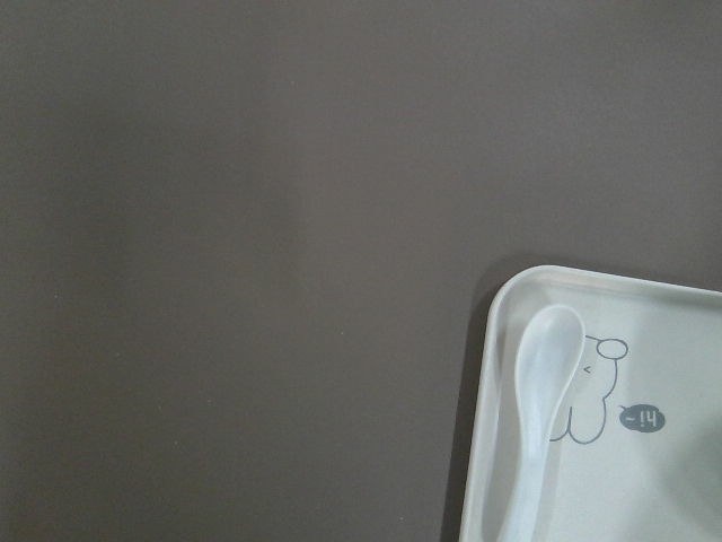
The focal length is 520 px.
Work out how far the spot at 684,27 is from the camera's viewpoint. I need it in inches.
12.7 inches.
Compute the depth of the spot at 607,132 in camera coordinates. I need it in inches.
12.4 inches.
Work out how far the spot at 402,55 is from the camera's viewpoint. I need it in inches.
11.9 inches.
